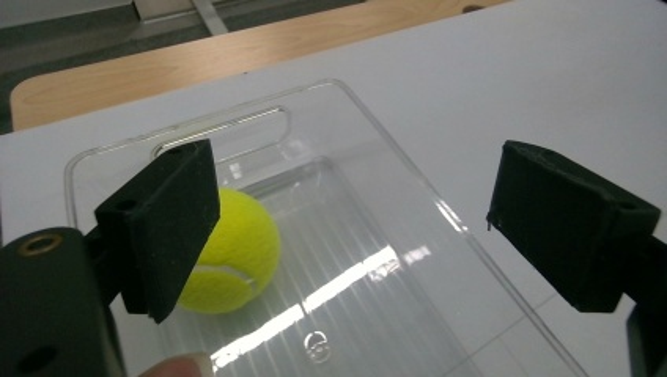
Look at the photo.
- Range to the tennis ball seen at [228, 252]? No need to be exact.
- about 6 in
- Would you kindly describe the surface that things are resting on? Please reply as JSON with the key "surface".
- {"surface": "white tabletop"}
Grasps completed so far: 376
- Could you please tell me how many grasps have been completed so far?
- So far, 376 grasps have been completed.
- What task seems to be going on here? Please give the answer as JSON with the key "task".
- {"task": "picking up a tennis ball from, or placing it in, a clear plastic bin"}
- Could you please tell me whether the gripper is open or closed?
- It is open.
